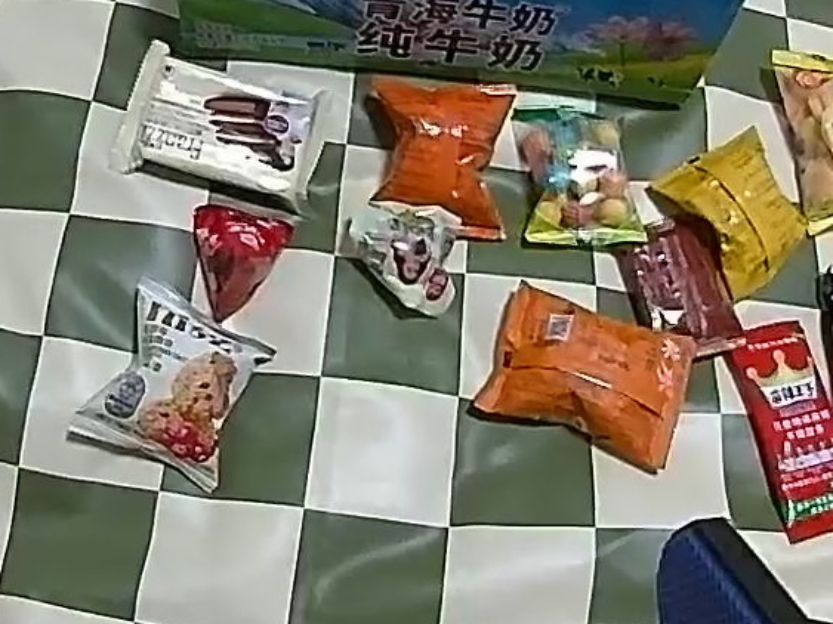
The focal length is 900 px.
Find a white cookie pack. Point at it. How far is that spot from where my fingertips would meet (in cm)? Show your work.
Where the fingertips would meet: at (282, 497), depth: about 13.1 cm
White cookie pack: at (224, 133), depth: about 43.3 cm
Ahead = object depth - fingertip depth = 43.3 - 13.1 = 30.2 cm
Right of the fingertips: about -2.9 cm
Down from the fingertips: about -9.7 cm
Total distance = sqrt(ahead^2 + right^2 + down^2) = sqrt(30.2^2 + (-2.9)^2 + (-9.7)^2) = 31.9 cm
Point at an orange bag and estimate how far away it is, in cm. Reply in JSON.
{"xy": [583, 370], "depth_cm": 38.3}
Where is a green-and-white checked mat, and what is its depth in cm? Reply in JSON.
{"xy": [9, 175], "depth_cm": 42.1}
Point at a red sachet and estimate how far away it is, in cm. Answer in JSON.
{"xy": [795, 426], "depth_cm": 37.8}
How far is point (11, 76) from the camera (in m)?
0.440
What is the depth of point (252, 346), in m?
0.396
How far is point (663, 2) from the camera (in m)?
0.384
